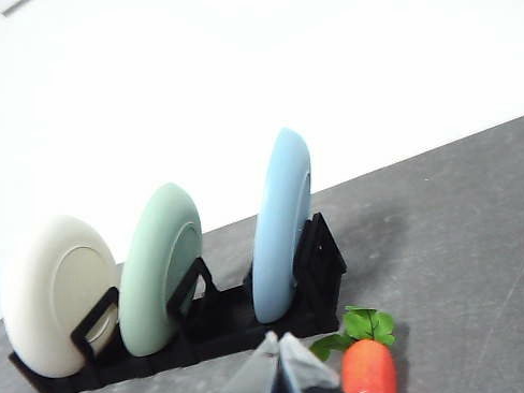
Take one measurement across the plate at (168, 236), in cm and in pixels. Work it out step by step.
Real size: about 17.6 cm
Edge pixels: (130, 352), (184, 193)
Size in pixels = sqrt((184 - 130)^2 + (352 - 193)^2) = 168 px
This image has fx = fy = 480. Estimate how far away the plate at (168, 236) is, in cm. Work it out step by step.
Depth = focal length * real size / size in pixels = 480 * 17.6 / 168 = 50.3 cm
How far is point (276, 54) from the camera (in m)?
0.737
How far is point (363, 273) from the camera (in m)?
0.545
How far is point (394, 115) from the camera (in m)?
0.749
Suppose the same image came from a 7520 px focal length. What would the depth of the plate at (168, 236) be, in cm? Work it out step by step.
Depth = focal length * real size / size in pixels = 7520 * 17.6 / 168 = 787.8 cm
